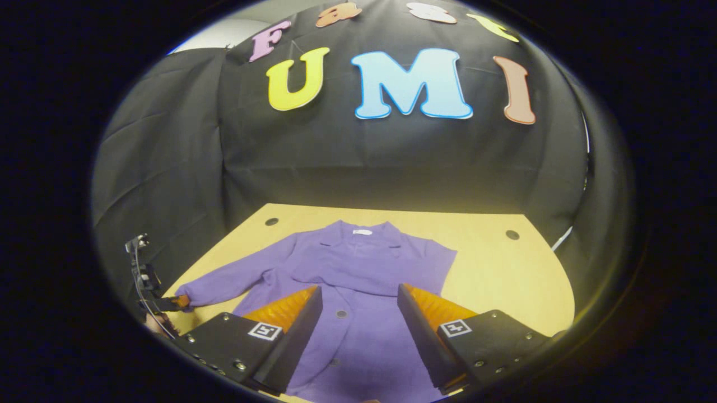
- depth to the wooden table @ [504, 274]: 287 mm
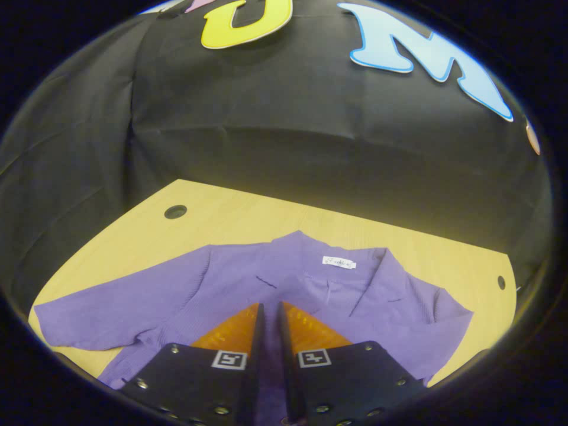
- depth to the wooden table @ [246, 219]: 365 mm
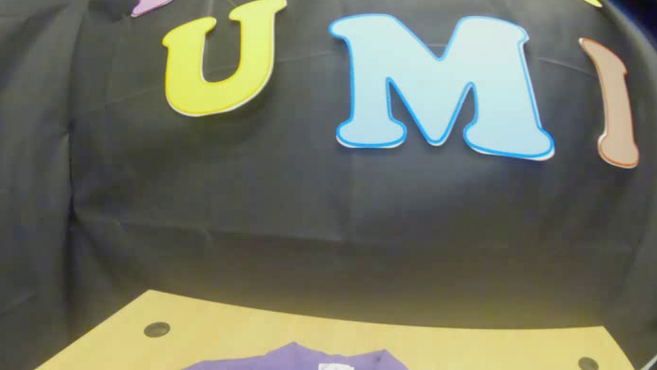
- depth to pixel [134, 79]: 606 mm
